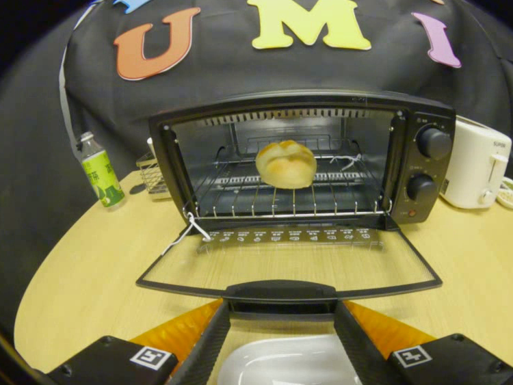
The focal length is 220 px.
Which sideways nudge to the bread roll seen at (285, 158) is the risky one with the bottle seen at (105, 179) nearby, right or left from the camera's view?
left
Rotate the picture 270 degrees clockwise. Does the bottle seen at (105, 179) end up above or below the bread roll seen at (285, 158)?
below
